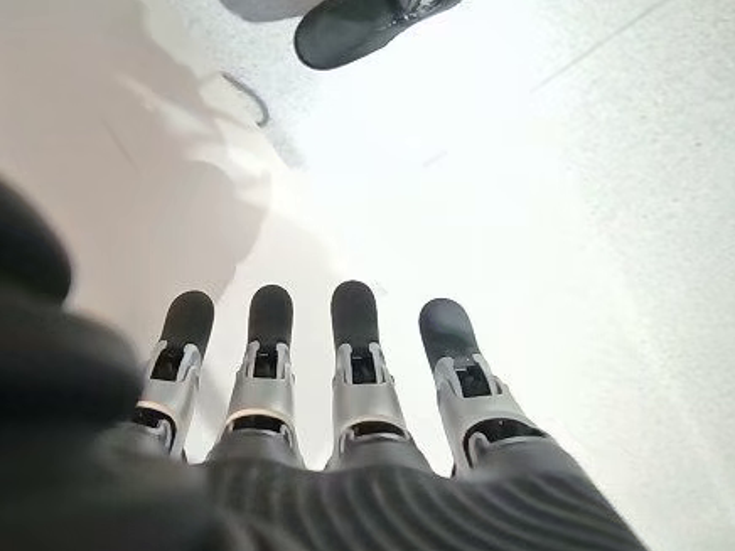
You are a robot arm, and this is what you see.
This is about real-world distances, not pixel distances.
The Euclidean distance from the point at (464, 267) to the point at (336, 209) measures 0.168 metres.
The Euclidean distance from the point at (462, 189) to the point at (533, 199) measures 0.079 metres.
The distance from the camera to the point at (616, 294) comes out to 0.664 metres.
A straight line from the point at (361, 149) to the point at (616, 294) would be 0.350 metres long.
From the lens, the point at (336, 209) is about 0.595 metres away.
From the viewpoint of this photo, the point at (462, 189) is 0.605 metres away.
